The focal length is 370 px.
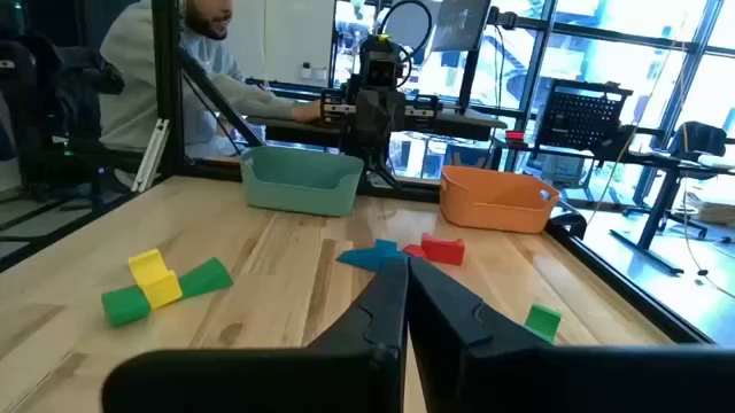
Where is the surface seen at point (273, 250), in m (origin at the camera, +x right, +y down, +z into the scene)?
(-0.134, 0.056, 0.495)

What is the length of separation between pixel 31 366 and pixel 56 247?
0.670 feet

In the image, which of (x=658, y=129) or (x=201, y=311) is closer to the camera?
(x=201, y=311)

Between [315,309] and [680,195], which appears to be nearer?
[315,309]

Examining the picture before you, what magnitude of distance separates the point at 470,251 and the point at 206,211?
0.414 m

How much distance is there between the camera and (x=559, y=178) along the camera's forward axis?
135.18 inches

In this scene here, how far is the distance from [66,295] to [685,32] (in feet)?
15.051

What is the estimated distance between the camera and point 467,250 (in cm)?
57.4

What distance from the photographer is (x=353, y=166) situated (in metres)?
0.716

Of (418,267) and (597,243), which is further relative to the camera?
(597,243)

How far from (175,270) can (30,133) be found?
533 millimetres

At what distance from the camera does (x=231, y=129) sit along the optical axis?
2.484 feet

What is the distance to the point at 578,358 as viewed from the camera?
0.116 ft

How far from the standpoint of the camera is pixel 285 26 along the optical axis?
291.1 cm

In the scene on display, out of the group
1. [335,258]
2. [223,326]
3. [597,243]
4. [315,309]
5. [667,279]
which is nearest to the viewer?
[223,326]

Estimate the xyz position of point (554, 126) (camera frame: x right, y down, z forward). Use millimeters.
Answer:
(1084, -495, 2248)

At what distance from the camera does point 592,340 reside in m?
0.398

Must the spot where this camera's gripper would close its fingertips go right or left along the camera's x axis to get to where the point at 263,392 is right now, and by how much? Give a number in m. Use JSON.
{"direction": "left", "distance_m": 0.022}

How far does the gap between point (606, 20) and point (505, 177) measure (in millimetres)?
3473

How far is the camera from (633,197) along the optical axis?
3.595 m

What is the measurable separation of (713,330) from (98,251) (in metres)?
2.764

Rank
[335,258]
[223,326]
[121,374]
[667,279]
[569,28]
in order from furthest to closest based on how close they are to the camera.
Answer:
[569,28] → [667,279] → [335,258] → [223,326] → [121,374]

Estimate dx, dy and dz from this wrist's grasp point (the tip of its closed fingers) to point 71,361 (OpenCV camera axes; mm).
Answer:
(-245, 100, 177)

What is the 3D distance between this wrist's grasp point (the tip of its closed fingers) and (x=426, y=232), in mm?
520

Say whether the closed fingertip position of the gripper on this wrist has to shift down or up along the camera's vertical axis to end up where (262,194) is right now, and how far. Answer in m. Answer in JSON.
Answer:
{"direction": "up", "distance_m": 0.041}

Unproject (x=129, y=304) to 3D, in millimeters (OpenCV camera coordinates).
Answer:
(-217, 85, 327)

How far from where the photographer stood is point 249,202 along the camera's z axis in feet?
2.030
